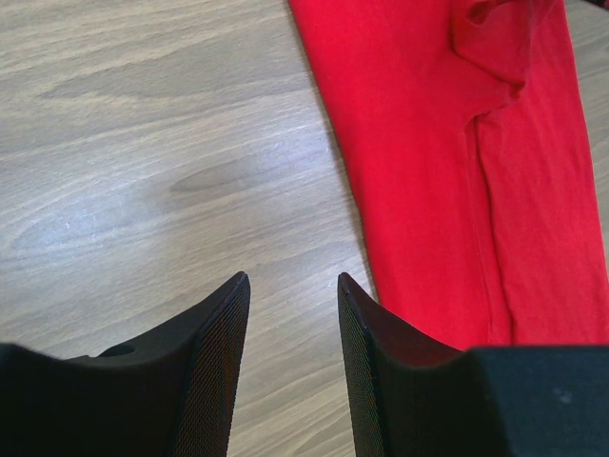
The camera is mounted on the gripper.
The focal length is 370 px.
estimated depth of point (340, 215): 278 mm
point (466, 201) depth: 304 mm
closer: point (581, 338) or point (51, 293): Point (51, 293)
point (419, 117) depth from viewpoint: 282 mm
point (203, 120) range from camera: 244 mm
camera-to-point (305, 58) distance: 261 mm
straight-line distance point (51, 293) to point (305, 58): 226 mm
